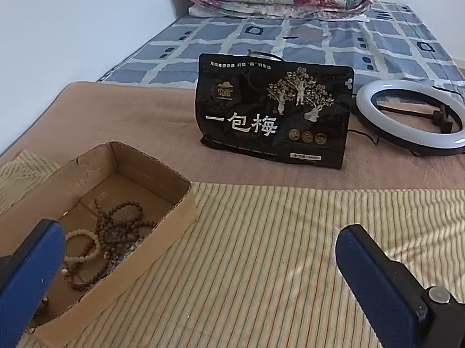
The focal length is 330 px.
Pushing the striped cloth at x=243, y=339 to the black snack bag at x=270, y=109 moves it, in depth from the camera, farther
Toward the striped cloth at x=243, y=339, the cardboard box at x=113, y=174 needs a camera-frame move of 17.3 centimeters right, 13.7 centimeters down and 21.6 centimeters back.
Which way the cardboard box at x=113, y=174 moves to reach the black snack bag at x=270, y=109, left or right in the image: right.
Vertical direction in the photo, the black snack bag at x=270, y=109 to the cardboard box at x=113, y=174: down.
